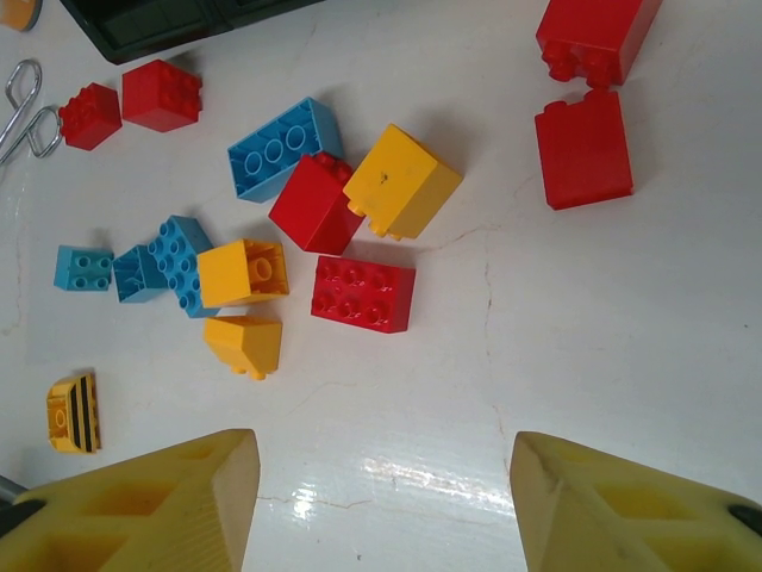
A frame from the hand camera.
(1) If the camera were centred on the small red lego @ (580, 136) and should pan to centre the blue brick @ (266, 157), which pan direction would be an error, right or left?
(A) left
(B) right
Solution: B
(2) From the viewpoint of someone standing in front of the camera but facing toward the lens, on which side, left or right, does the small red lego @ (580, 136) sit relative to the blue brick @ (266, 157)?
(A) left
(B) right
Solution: A
